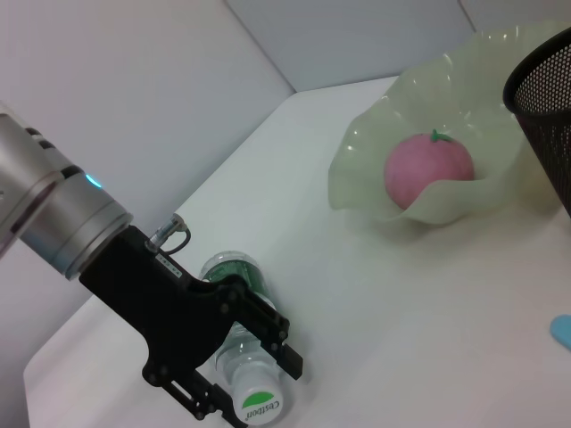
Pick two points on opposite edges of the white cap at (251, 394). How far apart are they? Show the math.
True size ~ 3.1 cm
Edge pixels: (233, 395), (281, 393)
Size in the image = sqrt((281 - 233)**2 + (395 - 393)**2) = 48 px
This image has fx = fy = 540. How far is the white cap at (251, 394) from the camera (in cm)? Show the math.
Depth = focal length * true size / size in the image = 540 * 3.1 / 48 = 34.9 cm
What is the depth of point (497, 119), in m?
0.462
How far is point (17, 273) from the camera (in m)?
0.797
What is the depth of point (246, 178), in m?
0.756
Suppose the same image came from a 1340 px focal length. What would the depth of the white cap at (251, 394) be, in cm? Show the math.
Depth = focal length * true size / size in the image = 1340 * 3.1 / 48 = 86.5 cm
